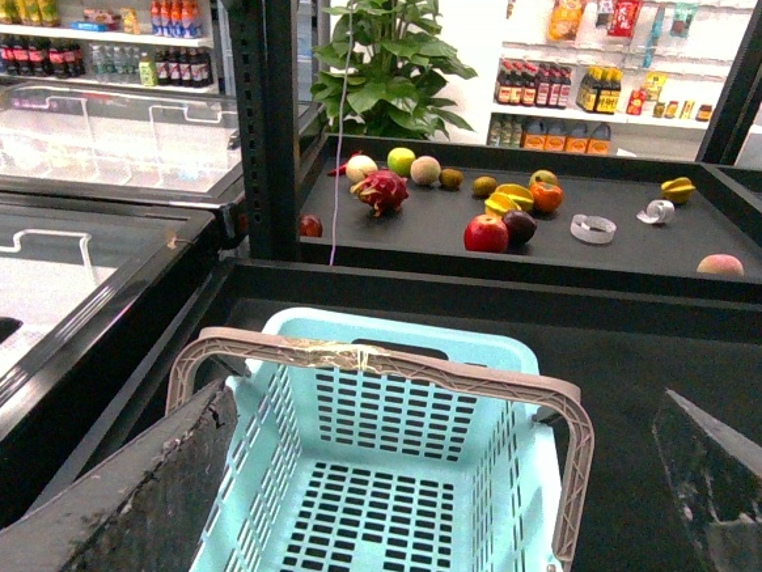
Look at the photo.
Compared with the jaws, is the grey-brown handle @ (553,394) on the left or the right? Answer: It's right for the grey-brown handle @ (553,394).
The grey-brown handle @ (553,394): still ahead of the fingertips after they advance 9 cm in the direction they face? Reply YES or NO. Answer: YES
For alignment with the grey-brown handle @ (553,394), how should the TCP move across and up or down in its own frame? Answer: It's 9.4 cm to the right and 15.3 cm down.
